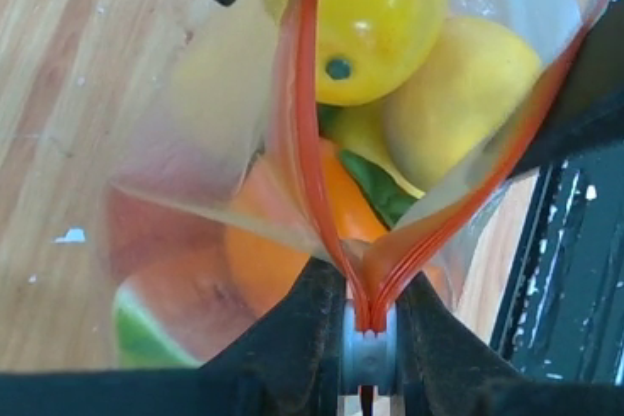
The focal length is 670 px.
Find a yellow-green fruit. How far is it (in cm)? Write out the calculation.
Position in the image: (482, 70)
Edges: (400, 169), (508, 29)
Span in the image = sqrt((508 - 400)^2 + (169 - 29)^2) = 177 px
Physical span ≈ 6.0 cm
Distance from the camera = focal length * physical span / span in the image = 670 * 6.0 / 177 = 22.7 cm
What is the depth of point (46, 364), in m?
0.326
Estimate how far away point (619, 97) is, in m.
0.116
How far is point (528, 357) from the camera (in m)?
0.362
